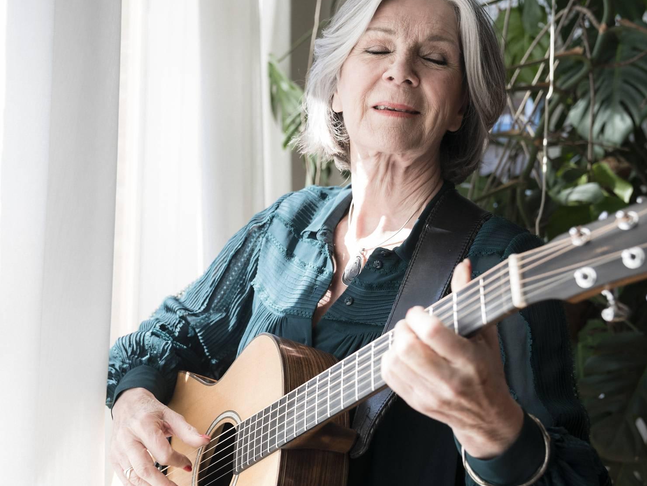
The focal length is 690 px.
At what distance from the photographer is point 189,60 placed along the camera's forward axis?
5.53ft

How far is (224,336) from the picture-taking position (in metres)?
1.31

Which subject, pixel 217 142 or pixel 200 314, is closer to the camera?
pixel 200 314

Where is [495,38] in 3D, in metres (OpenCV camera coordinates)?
(0.29, -0.35, 1.20)

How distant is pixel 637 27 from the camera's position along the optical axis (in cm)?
176

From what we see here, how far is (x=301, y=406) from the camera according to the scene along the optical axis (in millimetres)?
880

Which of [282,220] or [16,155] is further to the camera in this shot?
[282,220]

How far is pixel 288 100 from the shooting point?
2076mm

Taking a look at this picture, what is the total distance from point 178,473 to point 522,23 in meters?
1.70

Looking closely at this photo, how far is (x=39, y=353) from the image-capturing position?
100 centimetres

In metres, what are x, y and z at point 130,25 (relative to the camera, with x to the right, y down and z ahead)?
(-0.48, -0.54, 1.69)

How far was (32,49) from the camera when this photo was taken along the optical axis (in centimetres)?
99

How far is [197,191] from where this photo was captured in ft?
5.60

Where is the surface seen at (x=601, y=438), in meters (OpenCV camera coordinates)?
(0.65, 0.46, 1.63)

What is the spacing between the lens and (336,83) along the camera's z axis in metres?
1.32

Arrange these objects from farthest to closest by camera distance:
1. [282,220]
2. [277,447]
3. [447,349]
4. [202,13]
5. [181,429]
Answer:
1. [202,13]
2. [282,220]
3. [181,429]
4. [277,447]
5. [447,349]

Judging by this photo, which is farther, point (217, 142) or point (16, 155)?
point (217, 142)

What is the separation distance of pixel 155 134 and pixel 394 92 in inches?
28.9

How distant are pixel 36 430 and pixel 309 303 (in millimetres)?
454

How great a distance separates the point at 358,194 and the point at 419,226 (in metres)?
0.21

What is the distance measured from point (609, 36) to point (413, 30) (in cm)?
110

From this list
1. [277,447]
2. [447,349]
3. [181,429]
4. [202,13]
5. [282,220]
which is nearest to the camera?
[447,349]

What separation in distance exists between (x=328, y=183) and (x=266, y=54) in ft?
1.68
